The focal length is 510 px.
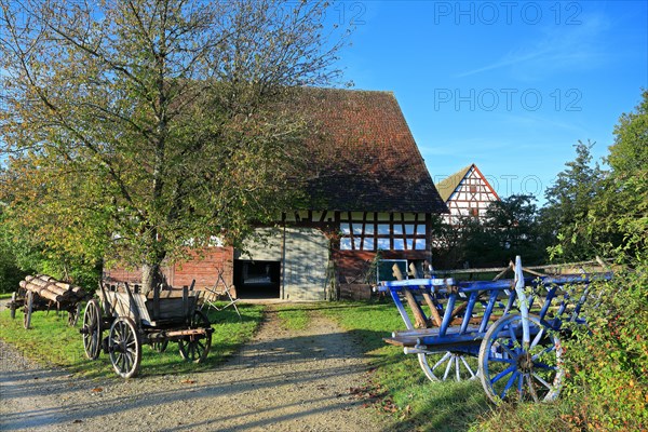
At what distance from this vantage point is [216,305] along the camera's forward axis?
1554 centimetres

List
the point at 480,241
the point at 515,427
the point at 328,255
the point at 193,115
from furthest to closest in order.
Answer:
1. the point at 480,241
2. the point at 328,255
3. the point at 193,115
4. the point at 515,427

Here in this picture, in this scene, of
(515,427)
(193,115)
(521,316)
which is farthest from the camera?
(193,115)

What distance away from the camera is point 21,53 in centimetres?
859

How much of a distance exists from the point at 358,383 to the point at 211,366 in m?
2.54

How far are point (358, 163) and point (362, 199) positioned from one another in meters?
1.87

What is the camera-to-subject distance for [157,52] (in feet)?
31.5

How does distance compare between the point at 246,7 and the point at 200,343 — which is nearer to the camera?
the point at 200,343

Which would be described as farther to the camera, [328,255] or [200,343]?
[328,255]

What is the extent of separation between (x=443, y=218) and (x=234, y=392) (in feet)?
74.5

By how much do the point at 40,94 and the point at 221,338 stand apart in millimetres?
5664

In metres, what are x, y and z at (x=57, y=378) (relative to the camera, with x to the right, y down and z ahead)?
(-4.04, 2.47, 7.79)

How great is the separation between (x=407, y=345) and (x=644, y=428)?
246cm

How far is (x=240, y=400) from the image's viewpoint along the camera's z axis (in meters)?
6.66

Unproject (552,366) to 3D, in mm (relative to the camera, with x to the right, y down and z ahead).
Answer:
(2300, 1517, 5168)

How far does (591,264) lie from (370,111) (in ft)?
55.2

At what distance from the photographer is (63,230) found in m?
8.93

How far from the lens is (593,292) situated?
4.40 m

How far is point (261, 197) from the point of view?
11.4 metres

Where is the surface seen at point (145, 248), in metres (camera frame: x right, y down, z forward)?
(-3.18, 0.59, 9.12)

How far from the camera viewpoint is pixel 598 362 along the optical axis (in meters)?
3.79

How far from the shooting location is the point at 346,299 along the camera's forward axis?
17.3m

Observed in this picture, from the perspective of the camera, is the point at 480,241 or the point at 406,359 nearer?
the point at 406,359
